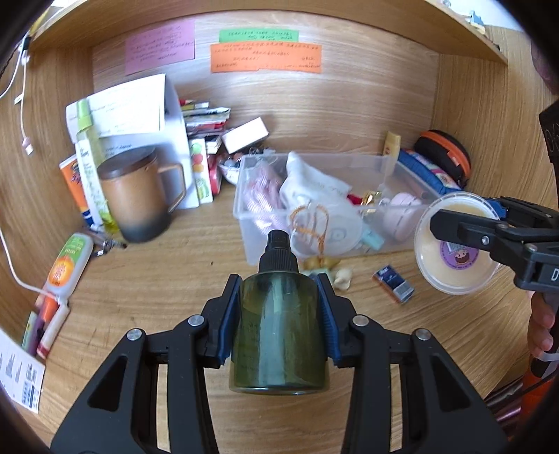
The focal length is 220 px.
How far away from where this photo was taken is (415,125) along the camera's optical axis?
0.418 metres

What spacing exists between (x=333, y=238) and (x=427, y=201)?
15.8cm

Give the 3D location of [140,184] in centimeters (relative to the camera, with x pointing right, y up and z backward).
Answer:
(-17.0, 5.1, -21.9)

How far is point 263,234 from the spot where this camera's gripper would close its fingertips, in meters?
0.083

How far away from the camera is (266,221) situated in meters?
0.196

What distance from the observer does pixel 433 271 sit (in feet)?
0.381

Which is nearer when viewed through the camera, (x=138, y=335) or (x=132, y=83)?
(x=138, y=335)

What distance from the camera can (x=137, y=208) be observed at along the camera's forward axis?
22.9cm

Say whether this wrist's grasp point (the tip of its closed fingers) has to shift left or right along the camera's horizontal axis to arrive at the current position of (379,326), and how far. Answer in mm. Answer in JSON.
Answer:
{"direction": "right", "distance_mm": 39}

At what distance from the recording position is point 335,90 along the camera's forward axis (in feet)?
1.187

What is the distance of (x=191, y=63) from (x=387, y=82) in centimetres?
40.8

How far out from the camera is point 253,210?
230mm

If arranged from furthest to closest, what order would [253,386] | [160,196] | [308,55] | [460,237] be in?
[308,55], [160,196], [460,237], [253,386]

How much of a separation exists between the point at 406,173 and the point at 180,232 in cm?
35.2

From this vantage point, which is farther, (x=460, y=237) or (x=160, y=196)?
(x=160, y=196)

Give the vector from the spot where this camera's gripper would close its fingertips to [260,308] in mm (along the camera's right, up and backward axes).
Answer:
(-8, 0, 44)

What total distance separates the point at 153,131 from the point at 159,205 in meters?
0.102

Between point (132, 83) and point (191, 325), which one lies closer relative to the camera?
point (191, 325)

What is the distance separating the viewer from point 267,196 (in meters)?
0.237

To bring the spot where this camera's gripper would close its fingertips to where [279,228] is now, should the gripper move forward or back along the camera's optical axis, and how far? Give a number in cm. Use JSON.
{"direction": "forward", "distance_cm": 7.2}

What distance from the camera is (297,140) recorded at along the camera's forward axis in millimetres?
416

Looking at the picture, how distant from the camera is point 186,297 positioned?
199mm

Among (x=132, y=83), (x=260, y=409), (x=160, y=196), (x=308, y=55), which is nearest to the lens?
(x=260, y=409)

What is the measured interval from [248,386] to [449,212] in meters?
0.135

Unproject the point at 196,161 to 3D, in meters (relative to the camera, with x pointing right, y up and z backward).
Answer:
(-0.125, 0.097, -0.297)

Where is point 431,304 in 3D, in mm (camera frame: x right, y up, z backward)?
(171, -88, -185)

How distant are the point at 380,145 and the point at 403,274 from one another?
348 mm
